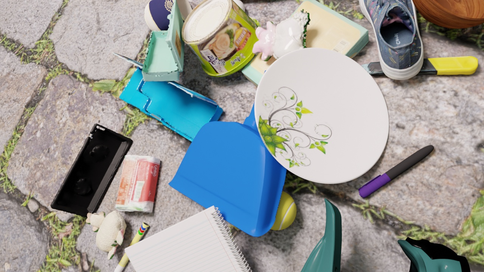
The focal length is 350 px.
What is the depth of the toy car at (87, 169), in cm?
74.8
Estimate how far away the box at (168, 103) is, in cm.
70.1
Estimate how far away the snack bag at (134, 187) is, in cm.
70.8
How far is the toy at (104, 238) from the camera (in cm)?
69.0
